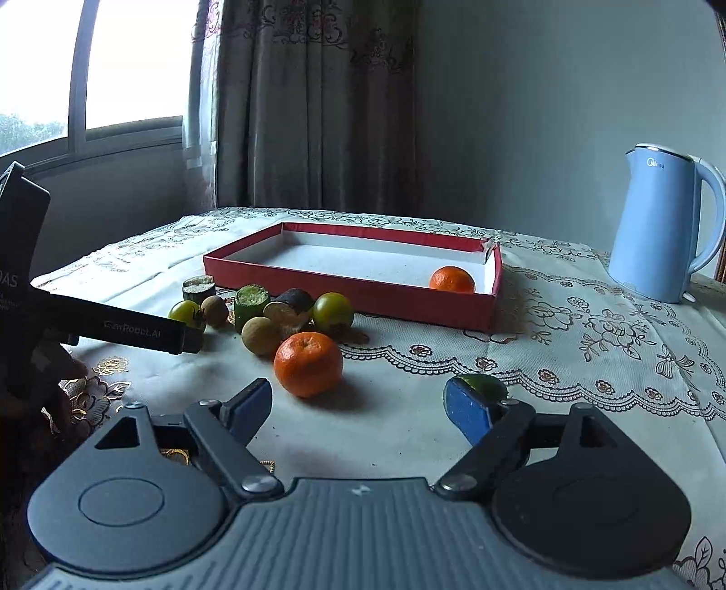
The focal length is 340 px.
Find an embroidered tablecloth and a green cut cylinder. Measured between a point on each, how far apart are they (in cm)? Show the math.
Embroidered tablecloth: pixel (590, 354), depth ≈ 24.8 cm
Green cut cylinder: pixel (249, 304), depth ≈ 26.9 cm
Offset in the image plane ≈ 29.7 cm
Depth offset = 26.9 - 24.8 = 2.1 cm
Distance = √(offset in the image plane² + depth offset²) = √(29.7² + 2.1²) = 29.8 cm
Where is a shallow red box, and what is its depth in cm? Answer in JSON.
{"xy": [408, 302], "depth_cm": 29.1}
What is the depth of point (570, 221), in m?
0.934
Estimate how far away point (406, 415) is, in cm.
19.5
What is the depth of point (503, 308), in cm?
32.7
